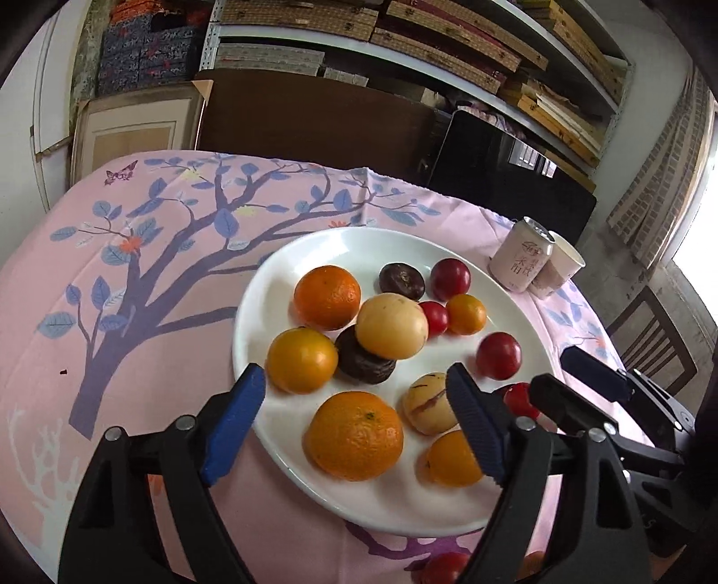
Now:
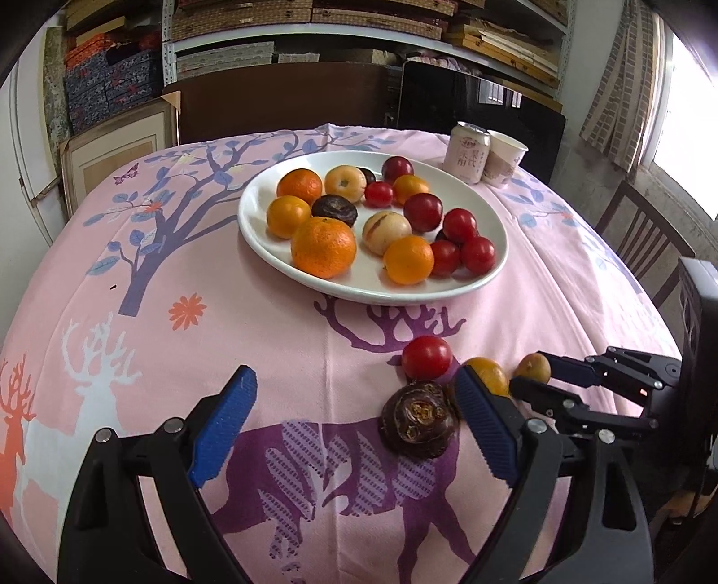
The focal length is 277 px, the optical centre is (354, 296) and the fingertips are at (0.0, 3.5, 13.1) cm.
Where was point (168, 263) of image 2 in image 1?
[133, 362]
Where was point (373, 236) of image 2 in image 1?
[421, 414]
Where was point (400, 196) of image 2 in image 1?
[454, 323]
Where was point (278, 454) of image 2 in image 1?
out of view
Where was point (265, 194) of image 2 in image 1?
[277, 288]
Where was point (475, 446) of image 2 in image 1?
out of view
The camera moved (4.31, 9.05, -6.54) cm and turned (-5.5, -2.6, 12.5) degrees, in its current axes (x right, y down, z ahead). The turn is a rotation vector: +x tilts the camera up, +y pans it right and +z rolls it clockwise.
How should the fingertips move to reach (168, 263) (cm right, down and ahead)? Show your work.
Match in image 1: (133, 362)
Lens distortion: too large to triangulate
Depth ≈ 20.8 cm
Right of the camera ≈ -16.9 cm
Down from the camera ≈ -3.0 cm
Offset = (right, down, depth) - fingertips = (-16.9, -3.0, 20.8) - (0.0, 3.5, 13.1) = (-16.9, -6.5, 7.7) cm
Would the fingertips close on that exact spot? no
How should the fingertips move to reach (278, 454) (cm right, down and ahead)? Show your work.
Match in image 1: out of view, so can't triangulate
Depth ≈ 12.7 cm
Right of the camera ≈ -4.1 cm
Down from the camera ≈ 8.5 cm
Offset = (right, down, depth) - fingertips = (-4.1, 8.5, 12.7) - (0.0, 3.5, 13.1) = (-4.1, 5.0, -0.4) cm
Would the fingertips close on that exact spot? no
